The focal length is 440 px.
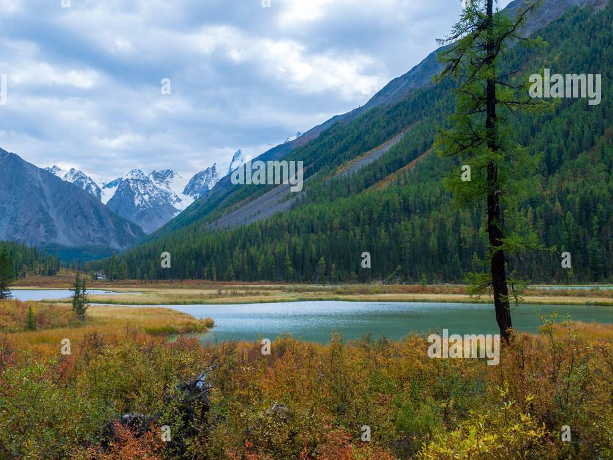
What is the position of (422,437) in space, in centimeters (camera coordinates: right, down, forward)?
(219, 397, 887)

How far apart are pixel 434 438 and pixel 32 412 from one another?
267 inches

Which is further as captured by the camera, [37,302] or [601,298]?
[601,298]

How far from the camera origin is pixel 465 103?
49.0ft

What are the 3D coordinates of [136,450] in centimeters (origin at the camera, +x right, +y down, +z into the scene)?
(-231, 297, 587)

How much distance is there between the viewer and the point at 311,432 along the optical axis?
7415 millimetres

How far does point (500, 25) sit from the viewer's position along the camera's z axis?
14076 millimetres

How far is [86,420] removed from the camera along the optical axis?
24.9ft

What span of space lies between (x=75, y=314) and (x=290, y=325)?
62.8 feet

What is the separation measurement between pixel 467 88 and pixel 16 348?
18.6m

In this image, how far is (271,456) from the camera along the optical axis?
6.83 meters

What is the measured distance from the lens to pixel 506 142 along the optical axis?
1436 cm

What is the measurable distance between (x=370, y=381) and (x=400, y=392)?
0.76 meters

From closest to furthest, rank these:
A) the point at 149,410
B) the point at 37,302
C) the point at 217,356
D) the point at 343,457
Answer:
the point at 343,457 → the point at 149,410 → the point at 217,356 → the point at 37,302

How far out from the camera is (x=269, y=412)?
25.9 ft

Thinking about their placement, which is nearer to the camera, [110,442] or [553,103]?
[110,442]

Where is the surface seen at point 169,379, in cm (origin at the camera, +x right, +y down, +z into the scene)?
(-315, 339, 986)

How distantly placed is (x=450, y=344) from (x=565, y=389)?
16.8ft

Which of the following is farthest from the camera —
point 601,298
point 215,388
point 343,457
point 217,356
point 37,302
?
point 601,298

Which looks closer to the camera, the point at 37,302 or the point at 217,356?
the point at 217,356

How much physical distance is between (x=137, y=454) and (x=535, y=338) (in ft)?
63.5

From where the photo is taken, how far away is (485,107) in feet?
49.2

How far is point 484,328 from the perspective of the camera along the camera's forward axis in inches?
1396
